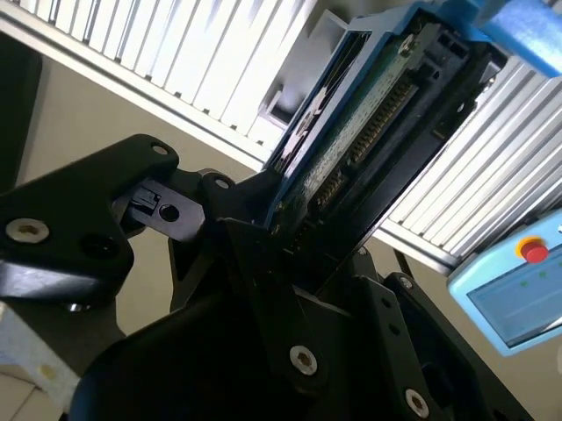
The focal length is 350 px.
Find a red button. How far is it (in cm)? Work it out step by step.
Position in the image: (533, 252)
Opposite edges: (526, 260), (542, 243)
Size in the image = √((542 − 526)² + (260 − 243)²) = 23 px
Real size ≈ 2.9 cm
Depth = focal length × real size / size in the image = 350 × 2.9 / 23 = 44.1 cm
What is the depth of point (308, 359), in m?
0.07
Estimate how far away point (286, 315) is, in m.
0.07
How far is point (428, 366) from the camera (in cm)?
9.6
